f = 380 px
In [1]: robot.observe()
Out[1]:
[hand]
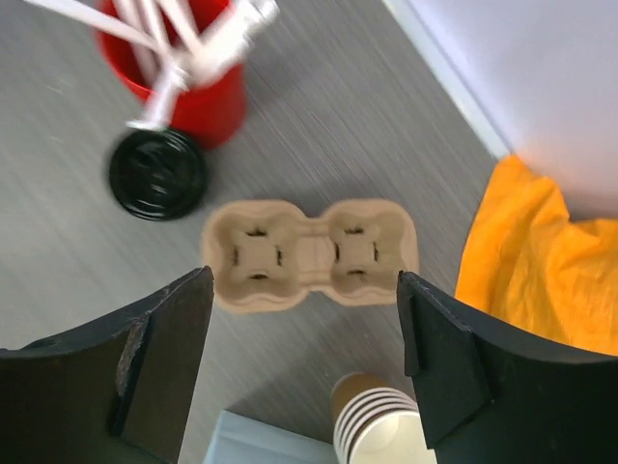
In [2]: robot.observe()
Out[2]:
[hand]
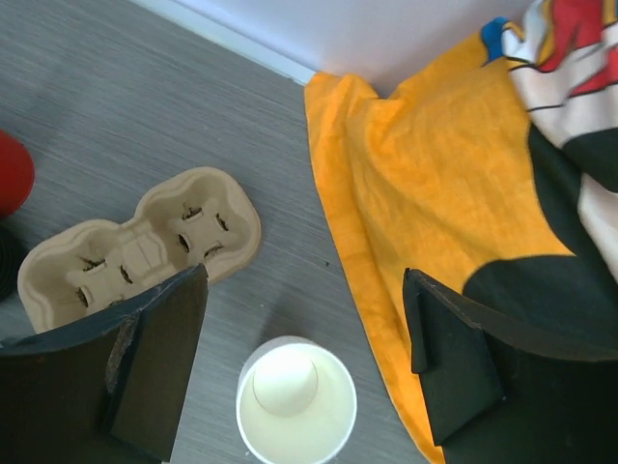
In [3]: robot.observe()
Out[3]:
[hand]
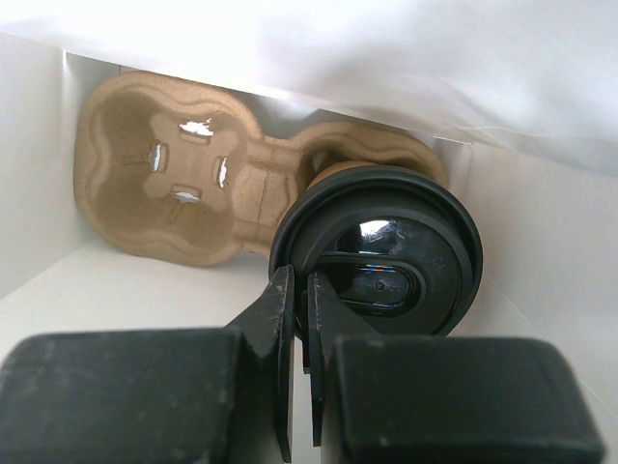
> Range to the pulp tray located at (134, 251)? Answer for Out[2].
34.0 cm
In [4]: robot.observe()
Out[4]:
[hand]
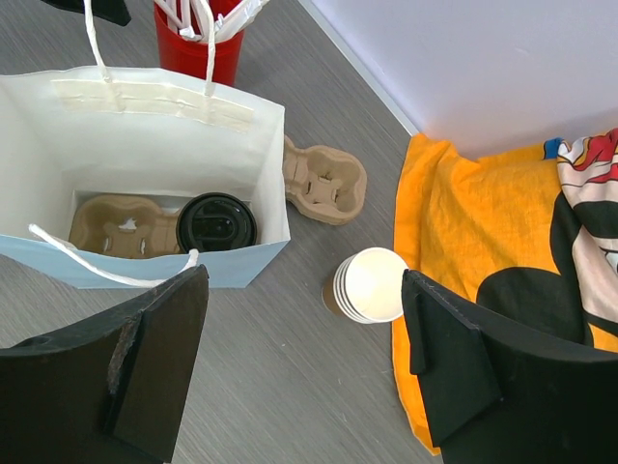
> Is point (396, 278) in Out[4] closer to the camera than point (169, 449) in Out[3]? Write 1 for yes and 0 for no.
0
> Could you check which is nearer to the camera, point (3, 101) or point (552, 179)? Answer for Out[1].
point (3, 101)
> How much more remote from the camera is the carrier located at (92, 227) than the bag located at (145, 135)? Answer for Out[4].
9.7 cm
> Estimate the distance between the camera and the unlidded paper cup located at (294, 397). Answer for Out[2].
27.7 cm
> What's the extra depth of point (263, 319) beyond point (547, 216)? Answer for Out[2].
15.5 cm
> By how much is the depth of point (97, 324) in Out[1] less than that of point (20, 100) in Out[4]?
18.5 cm
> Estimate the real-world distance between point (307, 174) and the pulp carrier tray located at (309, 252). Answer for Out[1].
11.8 cm
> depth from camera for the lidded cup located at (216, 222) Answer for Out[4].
41.4 cm
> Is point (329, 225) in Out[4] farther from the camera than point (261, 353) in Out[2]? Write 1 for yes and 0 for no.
1
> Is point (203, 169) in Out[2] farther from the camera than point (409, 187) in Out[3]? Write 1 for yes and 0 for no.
1
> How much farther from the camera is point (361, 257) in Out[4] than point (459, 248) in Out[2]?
13.2 cm
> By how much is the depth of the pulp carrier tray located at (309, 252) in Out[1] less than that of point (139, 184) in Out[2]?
5.5 cm
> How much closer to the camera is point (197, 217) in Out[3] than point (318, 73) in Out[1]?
20.2 cm
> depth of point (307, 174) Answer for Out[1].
44.6 cm
